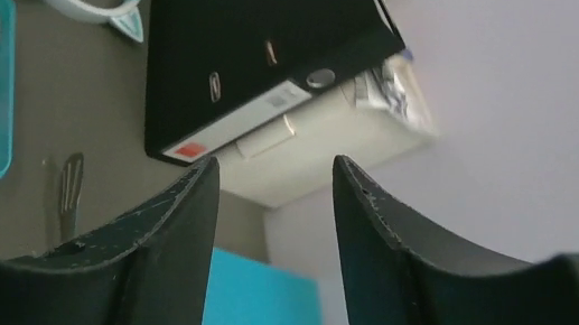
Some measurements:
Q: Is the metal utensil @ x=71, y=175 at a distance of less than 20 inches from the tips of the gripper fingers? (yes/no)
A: Yes
